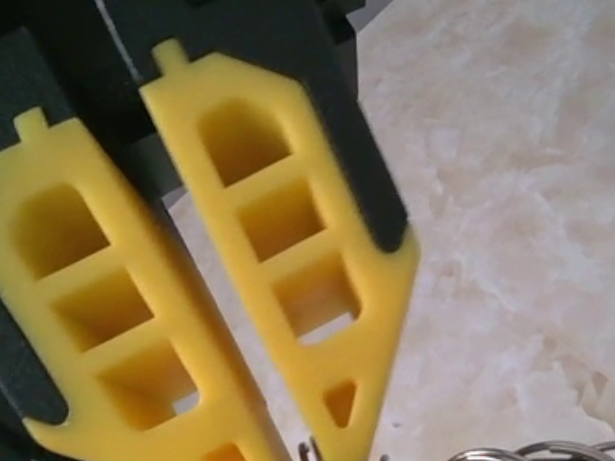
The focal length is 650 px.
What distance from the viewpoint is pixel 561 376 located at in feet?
1.07

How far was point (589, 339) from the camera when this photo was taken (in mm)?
331

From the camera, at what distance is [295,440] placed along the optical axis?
16.24 inches

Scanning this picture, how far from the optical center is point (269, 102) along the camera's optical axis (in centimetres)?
8.8

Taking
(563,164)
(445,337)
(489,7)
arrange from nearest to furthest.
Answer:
(445,337)
(563,164)
(489,7)

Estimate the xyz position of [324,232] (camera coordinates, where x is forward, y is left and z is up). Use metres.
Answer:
(0.087, -0.002, 0.000)

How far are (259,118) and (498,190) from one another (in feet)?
1.24

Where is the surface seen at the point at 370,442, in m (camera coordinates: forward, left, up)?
(0.089, -0.009, -0.030)

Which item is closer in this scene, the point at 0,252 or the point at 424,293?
the point at 0,252

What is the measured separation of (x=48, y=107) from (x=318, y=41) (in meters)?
0.04

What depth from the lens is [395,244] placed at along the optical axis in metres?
0.09

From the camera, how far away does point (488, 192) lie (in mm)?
447

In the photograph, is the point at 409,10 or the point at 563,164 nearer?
the point at 563,164

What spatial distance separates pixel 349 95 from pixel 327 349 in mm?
34

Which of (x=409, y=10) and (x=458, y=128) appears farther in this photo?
(x=409, y=10)

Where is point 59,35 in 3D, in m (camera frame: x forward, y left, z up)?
(0.099, 0.036, 0.028)

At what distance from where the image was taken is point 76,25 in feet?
0.32

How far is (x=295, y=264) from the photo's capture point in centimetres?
8.7

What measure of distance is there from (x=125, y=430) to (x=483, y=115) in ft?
1.51

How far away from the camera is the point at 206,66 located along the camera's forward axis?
87 mm

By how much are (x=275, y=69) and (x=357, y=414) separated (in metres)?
0.05

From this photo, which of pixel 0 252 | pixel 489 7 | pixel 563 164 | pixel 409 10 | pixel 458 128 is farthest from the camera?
pixel 409 10

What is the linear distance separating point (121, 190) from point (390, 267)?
37 mm
